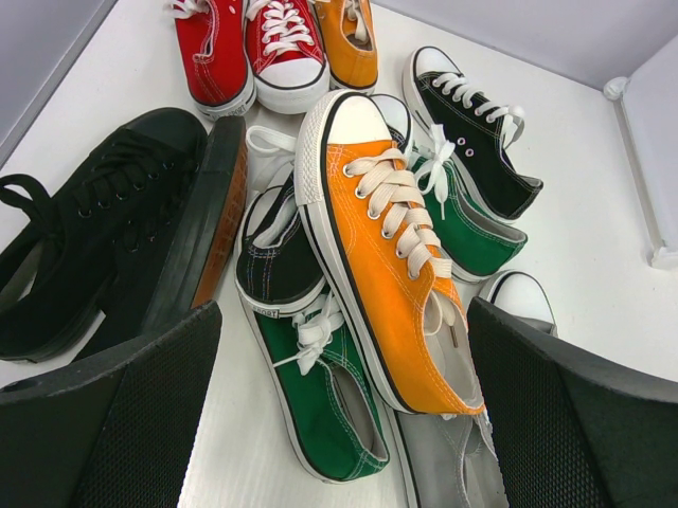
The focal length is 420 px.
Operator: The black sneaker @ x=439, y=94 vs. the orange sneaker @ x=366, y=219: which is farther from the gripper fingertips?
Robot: the black sneaker
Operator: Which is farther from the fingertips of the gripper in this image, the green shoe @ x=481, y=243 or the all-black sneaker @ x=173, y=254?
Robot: the green shoe
